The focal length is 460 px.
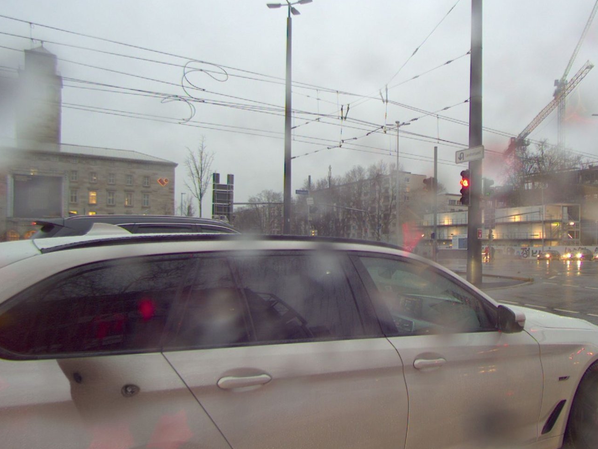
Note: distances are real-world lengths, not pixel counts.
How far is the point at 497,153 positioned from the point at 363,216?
39131 mm

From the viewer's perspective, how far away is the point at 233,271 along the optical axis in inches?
85.0

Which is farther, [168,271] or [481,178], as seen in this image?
[481,178]

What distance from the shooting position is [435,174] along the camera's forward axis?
1498cm

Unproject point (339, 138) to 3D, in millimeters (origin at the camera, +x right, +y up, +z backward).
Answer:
(1905, 3797, -21171)

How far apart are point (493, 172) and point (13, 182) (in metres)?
48.8

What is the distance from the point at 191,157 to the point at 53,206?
34.0m

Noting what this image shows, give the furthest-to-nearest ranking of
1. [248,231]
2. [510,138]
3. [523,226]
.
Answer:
1. [523,226]
2. [510,138]
3. [248,231]

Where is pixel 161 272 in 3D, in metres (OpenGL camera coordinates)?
(-0.59, -0.20, -2.02)

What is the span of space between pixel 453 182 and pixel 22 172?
155ft

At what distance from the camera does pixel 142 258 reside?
6.10 feet

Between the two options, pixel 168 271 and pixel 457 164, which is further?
pixel 457 164

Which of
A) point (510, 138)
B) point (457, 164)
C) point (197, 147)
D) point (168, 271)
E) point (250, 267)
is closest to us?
point (168, 271)

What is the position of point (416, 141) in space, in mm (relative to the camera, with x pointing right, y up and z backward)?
(3884, 2628, -14866)

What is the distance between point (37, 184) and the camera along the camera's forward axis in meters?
49.1

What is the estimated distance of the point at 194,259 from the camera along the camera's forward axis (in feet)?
6.85

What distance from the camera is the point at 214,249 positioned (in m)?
2.08

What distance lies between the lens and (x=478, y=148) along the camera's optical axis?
14023 millimetres

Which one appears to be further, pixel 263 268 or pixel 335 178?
pixel 335 178

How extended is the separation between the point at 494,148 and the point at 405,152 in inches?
111

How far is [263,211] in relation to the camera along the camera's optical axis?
7.61 ft

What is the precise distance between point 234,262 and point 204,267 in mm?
145

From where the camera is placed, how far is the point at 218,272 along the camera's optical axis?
214cm
